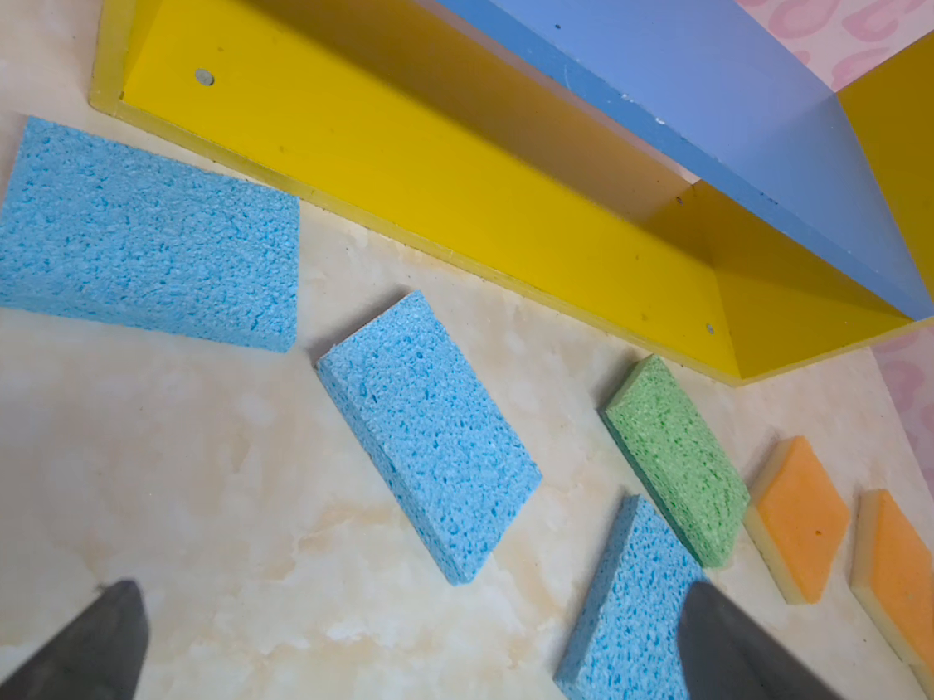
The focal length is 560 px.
Operator: In the camera's view, would moving the gripper a little to the right bring it sideways nearer to the light blue sponge @ <619, 677>?
Robot: yes
Operator: Suppose the wrist-camera picture is spun 180 degrees. Of the green sponge @ <663, 435> or the light blue sponge @ <619, 677>, which ends up closer to the image's top?
Robot: the light blue sponge
Operator: Gripper shoves the green sponge @ <663, 435> sideways, camera view: which way does it go, right or left?
Robot: right
Operator: After the wrist spins the camera 360 degrees about its viewing axis, where does the green sponge @ <663, 435> appear, right or left?
Robot: right
